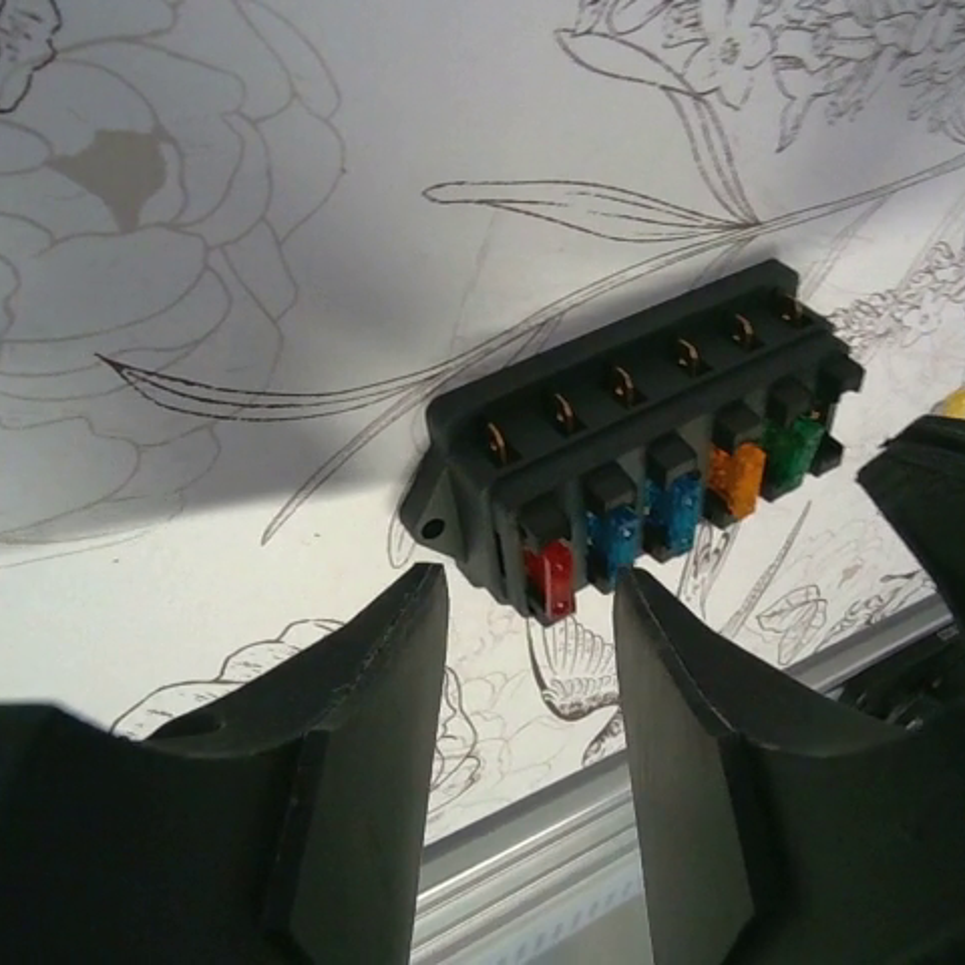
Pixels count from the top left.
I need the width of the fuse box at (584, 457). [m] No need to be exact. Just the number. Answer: 0.05
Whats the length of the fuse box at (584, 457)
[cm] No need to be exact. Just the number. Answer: 10
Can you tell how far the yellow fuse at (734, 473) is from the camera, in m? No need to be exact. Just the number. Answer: 0.17
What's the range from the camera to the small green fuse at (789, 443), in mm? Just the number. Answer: 174
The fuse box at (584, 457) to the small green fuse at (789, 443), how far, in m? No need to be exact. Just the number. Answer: 0.05
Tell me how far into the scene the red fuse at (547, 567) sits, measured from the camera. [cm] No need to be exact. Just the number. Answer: 15
